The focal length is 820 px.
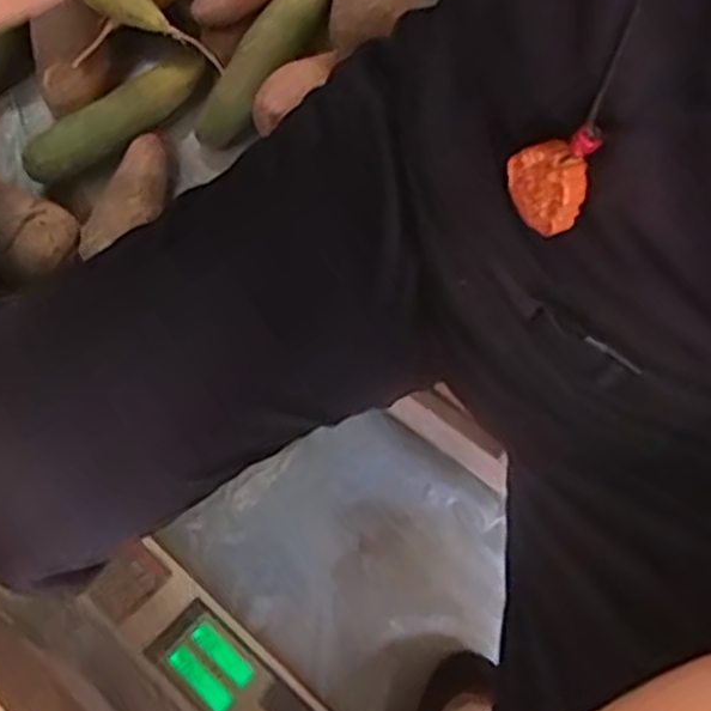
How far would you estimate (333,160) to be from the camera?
1.339 ft

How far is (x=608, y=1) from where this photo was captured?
9.60 inches

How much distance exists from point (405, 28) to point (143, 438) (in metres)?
0.283

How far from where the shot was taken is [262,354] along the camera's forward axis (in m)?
0.395

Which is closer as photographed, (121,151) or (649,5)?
(649,5)

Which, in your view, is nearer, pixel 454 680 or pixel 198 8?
pixel 454 680

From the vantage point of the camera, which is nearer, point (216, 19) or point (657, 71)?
point (657, 71)

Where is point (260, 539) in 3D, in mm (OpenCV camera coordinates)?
(-84, 159, 730)

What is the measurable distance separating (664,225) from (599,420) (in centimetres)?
13.4

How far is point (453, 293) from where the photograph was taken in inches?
16.22

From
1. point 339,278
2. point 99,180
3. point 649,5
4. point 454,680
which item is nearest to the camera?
point 649,5

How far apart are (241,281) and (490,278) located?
0.386 feet

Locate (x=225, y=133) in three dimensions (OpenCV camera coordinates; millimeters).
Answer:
(-131, -224, 800)

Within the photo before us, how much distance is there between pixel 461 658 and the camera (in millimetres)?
685

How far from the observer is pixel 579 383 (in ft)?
1.287

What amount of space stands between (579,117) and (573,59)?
0.021 metres

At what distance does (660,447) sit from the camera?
1.303 feet

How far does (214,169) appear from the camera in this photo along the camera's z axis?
82.9 cm

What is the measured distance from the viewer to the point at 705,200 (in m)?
0.265

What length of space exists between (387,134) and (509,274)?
95 mm

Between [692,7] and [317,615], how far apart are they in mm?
607

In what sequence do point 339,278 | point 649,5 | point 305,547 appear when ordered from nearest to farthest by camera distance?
point 649,5
point 339,278
point 305,547

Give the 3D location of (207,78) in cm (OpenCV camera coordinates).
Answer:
(-15.5, -29.1, 82.5)
